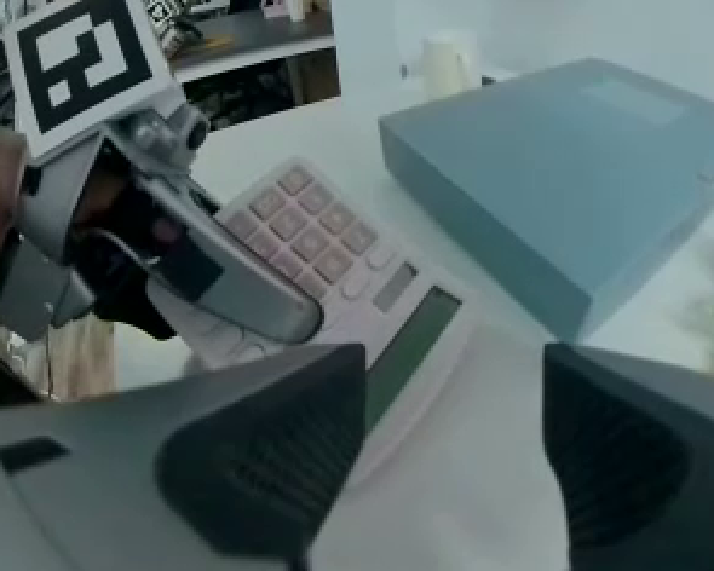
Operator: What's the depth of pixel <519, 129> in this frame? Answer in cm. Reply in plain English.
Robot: Pixel <519, 129> sits 25.5 cm from the camera.
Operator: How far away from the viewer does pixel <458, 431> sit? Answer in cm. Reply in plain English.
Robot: Pixel <458, 431> has a depth from the camera of 19.2 cm.
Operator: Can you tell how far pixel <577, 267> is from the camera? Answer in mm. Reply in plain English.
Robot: The camera is separated from pixel <577, 267> by 167 mm.
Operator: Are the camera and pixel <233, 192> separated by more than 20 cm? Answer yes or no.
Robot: yes
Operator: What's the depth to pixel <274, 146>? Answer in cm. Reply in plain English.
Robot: The z-distance from the camera to pixel <274, 146> is 43.9 cm.
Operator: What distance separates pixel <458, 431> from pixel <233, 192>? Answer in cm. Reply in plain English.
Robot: Pixel <233, 192> lies at a distance from pixel <458, 431> of about 31.4 cm.
